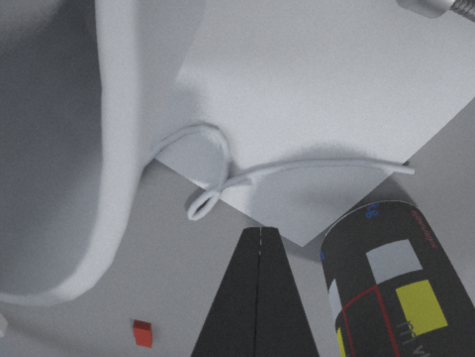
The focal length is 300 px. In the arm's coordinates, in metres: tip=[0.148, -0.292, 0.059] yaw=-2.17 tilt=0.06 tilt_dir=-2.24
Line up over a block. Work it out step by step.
Block: at (142, 333)
Where the gripper would land: (260, 194)
Offset right in the image ≈ -0.124 m
Offset up in the image ≈ -0.156 m
Image right, in the arm's axes = (cos(yaw), sin(yaw)) = (cos(-2.17), sin(-2.17)) = (-0.564, -0.826)
Image up, in the arm's axes = (-sin(yaw), cos(yaw)) = (0.826, -0.564)
Move = offset right × image right + offset up × image up = -0.124 × (-0.564, -0.826) + (-0.156) × (0.826, -0.564) = (-0.059, 0.190) m
New position = tip + move = (0.148, -0.292) + (-0.059, 0.190) = (0.089, -0.102) m
Distance to move = √((-0.059)² + 0.190²) = 0.199 m
Lined up before moving (within 0.02 m)? 0.199 ≥ 0.02, so no
